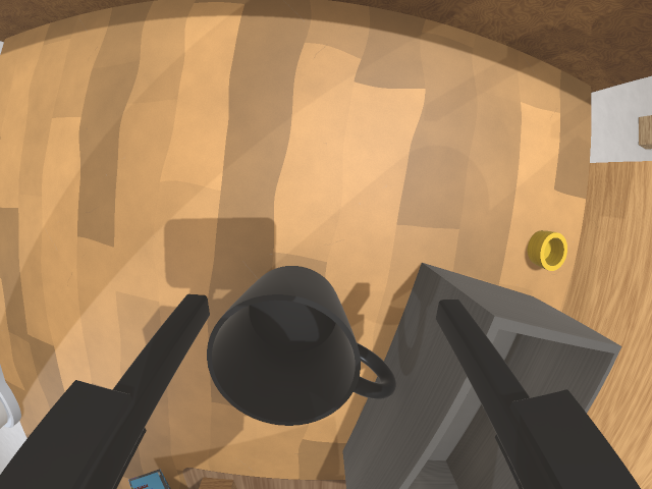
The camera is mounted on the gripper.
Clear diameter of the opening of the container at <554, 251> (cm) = 2.3 centimeters
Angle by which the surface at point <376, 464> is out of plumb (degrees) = 0°
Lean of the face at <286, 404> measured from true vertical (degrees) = 3°
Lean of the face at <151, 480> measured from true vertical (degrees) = 0°
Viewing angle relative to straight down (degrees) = 10°
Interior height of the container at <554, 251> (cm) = 1.7 centimeters
